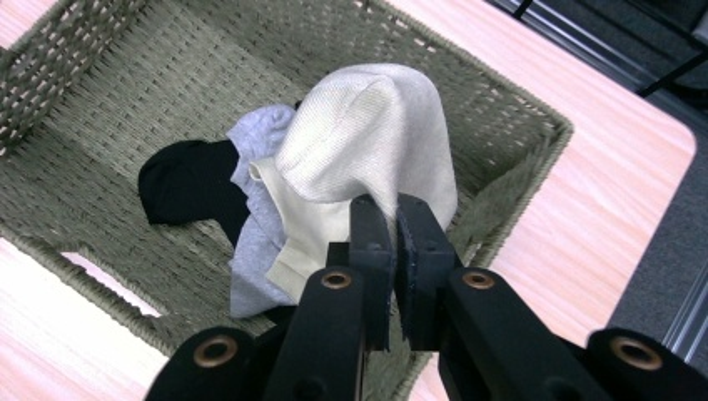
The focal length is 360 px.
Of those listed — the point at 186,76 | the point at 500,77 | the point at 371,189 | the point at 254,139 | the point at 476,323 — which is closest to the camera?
the point at 476,323

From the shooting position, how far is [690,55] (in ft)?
3.551

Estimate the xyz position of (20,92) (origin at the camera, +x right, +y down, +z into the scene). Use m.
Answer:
(-0.275, -0.089, 0.299)

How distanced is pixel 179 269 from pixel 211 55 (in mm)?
204

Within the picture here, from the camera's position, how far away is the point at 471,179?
0.342m

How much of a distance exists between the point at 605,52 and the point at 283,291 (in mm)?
1233

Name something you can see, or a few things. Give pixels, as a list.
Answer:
- cream sock [368, 136]

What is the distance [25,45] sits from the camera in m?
0.284

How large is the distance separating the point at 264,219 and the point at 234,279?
56mm

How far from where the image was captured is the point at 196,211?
318 millimetres

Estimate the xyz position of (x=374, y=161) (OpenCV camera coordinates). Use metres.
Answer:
(0.006, -0.011, 0.107)

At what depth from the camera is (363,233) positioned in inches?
3.46

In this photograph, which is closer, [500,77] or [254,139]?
[500,77]

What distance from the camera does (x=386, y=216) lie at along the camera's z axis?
10.6 cm

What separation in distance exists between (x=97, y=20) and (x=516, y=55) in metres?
0.396

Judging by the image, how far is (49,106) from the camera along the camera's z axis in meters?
0.330

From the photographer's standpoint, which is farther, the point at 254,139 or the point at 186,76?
the point at 186,76

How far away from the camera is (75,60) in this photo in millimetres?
324
